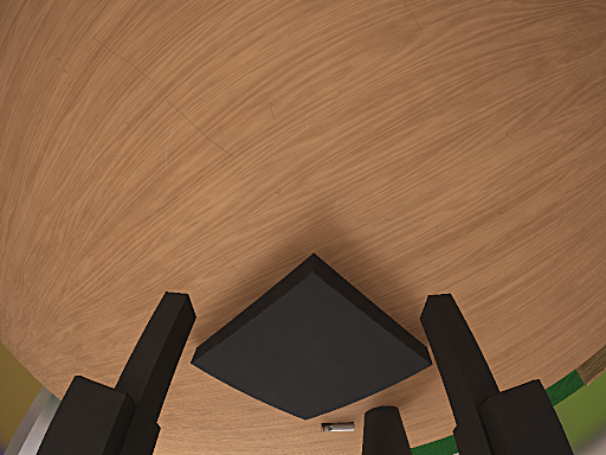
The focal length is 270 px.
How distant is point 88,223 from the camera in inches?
7.91

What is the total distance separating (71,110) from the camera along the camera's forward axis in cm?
15.2

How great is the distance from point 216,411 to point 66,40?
1.663 ft

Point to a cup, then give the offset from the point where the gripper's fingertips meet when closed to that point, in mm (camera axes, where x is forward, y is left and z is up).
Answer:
(385, 433), offset (174, -104, -235)

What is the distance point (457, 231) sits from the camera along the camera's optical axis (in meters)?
0.18

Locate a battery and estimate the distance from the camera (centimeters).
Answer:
[337,427], 32.8 centimeters

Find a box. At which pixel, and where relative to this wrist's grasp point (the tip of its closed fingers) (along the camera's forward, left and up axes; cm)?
[311, 345], offset (12.0, -0.6, -7.0)

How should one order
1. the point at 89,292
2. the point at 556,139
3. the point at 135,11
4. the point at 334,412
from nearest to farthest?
the point at 135,11 → the point at 556,139 → the point at 89,292 → the point at 334,412

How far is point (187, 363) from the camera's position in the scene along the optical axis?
28.4 cm

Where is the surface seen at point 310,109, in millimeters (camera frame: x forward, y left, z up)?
(153, -5, 71)

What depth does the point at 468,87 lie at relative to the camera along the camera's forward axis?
136mm

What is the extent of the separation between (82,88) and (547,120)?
36.5 centimetres

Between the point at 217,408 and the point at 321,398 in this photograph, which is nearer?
the point at 321,398

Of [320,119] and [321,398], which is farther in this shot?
[321,398]

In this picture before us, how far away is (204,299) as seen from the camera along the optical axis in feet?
0.75

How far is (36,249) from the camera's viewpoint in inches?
8.90

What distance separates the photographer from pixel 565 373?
0.31 meters

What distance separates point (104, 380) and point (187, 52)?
56.4 cm

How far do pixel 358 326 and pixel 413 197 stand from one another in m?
0.11

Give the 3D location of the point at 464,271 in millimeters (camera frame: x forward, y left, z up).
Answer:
(200, -137, -38)
